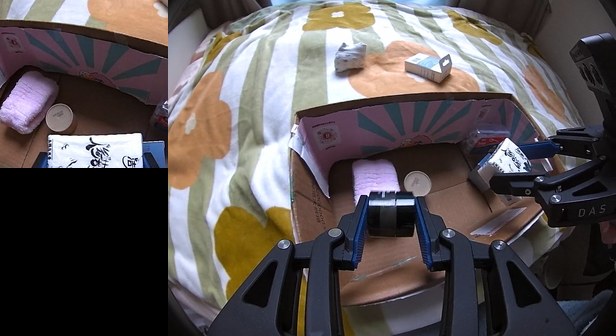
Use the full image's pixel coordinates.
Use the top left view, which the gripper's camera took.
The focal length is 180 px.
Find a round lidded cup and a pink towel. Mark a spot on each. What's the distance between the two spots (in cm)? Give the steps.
Round lidded cup: pixel (60, 117), depth ≈ 22.0 cm
Pink towel: pixel (28, 101), depth ≈ 22.7 cm
Offset across the image ≈ 5.1 cm
Depth offset = 22.7 - 22.0 = 0.7 cm
Total distance = √(offset across the image² + depth offset²) = √(5.1² + 0.7²) = 5.1 cm
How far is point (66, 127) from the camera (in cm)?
21.6
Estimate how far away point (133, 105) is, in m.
0.231
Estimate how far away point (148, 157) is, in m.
0.106
